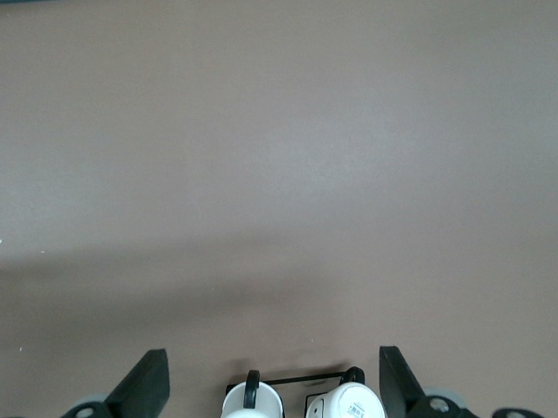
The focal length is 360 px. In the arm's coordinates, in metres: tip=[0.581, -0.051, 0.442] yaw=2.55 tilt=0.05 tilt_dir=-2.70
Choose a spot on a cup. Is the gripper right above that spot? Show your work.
Cup: pixel (252, 407)
Spot straight below the gripper: (282, 240)
Offset right in the image ≈ -0.045 m
Offset up in the image ≈ -0.216 m
Image right, in the arm's axes = (cos(yaw), sin(yaw)) = (cos(2.55), sin(2.55)) = (-0.830, 0.558)
Image up, in the arm's axes = (-sin(yaw), cos(yaw)) = (-0.558, -0.830)
Move = offset right × image right + offset up × image up = -0.045 × (-0.830, 0.558) + (-0.216) × (-0.558, -0.830) = (0.158, 0.154) m
Target = tip + move = (0.581, -0.051) + (0.158, 0.154) = (0.739, 0.103) m
Length of the move = √(0.158² + 0.154²) = 0.221 m
Lined up (within 0.02 m)? 0.221 ≥ 0.02, so no
